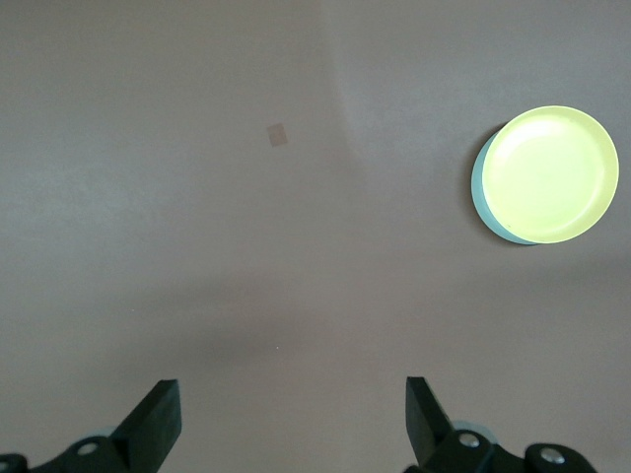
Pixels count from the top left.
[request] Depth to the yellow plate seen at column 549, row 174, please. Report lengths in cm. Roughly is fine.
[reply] 53 cm
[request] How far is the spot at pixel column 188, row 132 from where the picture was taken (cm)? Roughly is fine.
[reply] 55 cm
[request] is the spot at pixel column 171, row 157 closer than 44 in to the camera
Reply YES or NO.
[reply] YES
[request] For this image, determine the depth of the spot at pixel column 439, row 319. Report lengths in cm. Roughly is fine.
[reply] 58 cm
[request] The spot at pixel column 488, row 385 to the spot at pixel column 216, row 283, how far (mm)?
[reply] 446 mm
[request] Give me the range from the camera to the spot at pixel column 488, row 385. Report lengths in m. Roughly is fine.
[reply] 0.59 m
